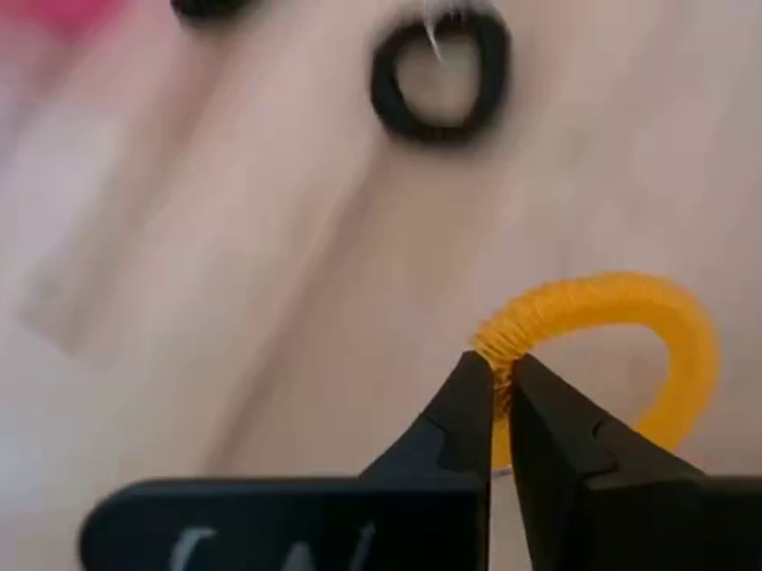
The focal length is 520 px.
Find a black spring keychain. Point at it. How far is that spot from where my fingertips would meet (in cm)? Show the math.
Where the fingertips would meet: at (501, 380), depth: about 11.0 cm
Black spring keychain: at (443, 134), depth: about 15.8 cm
Forward = object depth - fingertip depth = 15.8 - 11.0 = 4.8 cm
Right of the fingertips: about -1.3 cm
Down from the fingertips: about -6.7 cm
Distance = sqrt(forward^2 + right^2 + down^2) = sqrt(4.8^2 + (-1.3)^2 + (-6.7)^2) = 8.3 cm
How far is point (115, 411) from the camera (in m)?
0.15
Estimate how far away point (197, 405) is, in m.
0.15
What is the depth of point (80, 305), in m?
0.17
